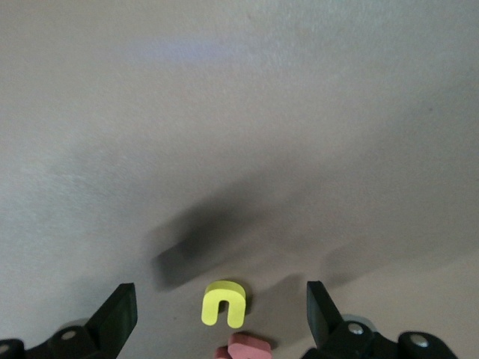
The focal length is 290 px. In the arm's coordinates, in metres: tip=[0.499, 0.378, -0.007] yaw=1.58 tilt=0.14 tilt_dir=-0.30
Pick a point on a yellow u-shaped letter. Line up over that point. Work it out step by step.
Yellow u-shaped letter: at (224, 294)
Where the gripper would land: (222, 286)
Error right in the picture ~ 0.002 m
Error up in the picture ~ 0.001 m
Picture right, in the arm's axes = (cos(yaw), sin(yaw)) = (cos(1.58), sin(1.58)) = (-0.009, 1.000)
Picture up, in the arm's axes = (-sin(yaw), cos(yaw)) = (-1.000, -0.009)
Move = error right * picture right + error up * picture up = 0.002 * (-0.009, 1.000) + 0.001 * (-1.000, -0.009) = (-0.001, 0.002) m
New position = tip + move = (0.499, 0.378) + (-0.001, 0.002) = (0.498, 0.380) m
Distance to move = sqrt((-0.001)**2 + 0.002**2) = 0.002 m
Lined up already (within 0.02 m)? 0.002 < 0.02, so yes
